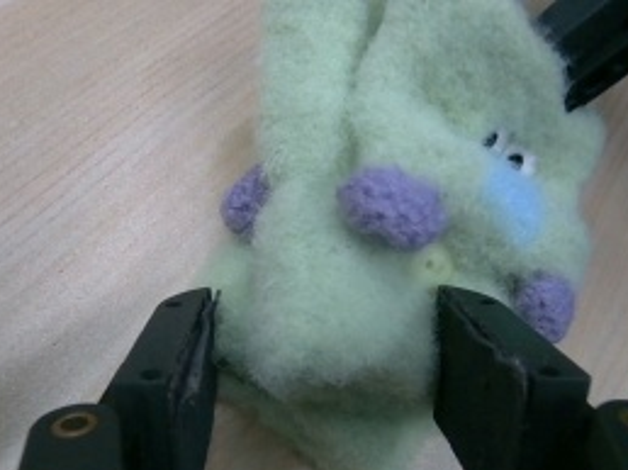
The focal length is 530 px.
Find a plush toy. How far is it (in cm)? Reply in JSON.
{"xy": [410, 191], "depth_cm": 9.2}
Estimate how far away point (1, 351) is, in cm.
10.1
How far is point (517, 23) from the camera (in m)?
0.10
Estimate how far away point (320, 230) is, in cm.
9.4
